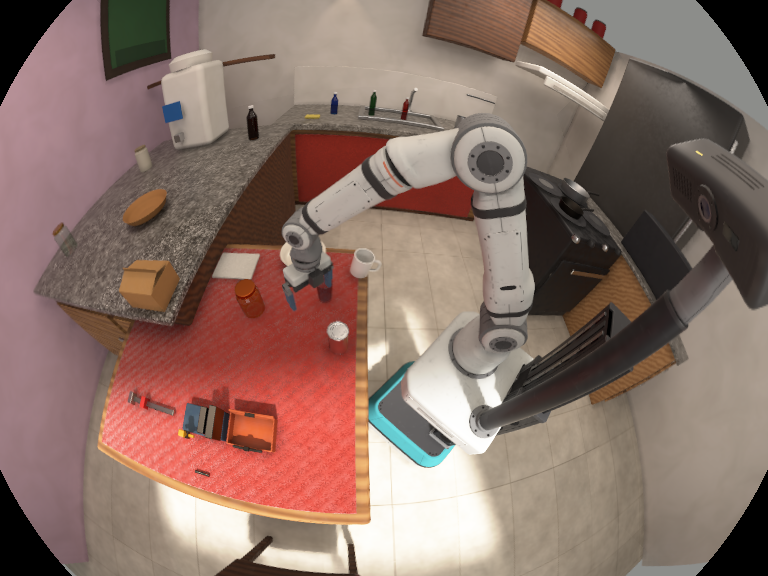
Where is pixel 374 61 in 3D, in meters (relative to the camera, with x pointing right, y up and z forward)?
(-0.099, 2.353, 1.925)

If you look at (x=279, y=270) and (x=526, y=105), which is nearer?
(x=279, y=270)

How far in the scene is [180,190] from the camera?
39.76 inches

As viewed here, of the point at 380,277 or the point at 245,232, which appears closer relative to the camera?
the point at 245,232

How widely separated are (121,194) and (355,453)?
2.017 meters

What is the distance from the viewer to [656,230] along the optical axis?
102.8 cm

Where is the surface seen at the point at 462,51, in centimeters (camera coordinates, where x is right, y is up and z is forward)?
(82.8, 249.5, 178.9)

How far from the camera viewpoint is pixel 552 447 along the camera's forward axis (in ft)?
4.208

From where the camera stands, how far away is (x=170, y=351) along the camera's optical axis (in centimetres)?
67.8

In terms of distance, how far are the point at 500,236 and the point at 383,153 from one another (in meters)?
0.209

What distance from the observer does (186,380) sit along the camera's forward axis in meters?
0.636

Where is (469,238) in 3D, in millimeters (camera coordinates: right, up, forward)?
(876, 507, 2492)

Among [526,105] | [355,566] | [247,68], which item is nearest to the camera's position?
[355,566]

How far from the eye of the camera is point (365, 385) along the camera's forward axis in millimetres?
756

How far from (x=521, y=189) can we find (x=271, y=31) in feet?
10.134

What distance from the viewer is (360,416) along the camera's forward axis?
69.2cm

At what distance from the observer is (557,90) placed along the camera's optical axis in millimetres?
1424

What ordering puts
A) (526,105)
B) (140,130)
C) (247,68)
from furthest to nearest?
(526,105) → (247,68) → (140,130)

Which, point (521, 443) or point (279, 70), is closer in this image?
point (521, 443)

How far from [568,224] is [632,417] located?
80.77 inches

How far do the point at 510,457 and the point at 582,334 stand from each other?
4.383ft

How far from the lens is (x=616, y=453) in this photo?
119.8 cm

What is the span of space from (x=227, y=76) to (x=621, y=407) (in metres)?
5.328
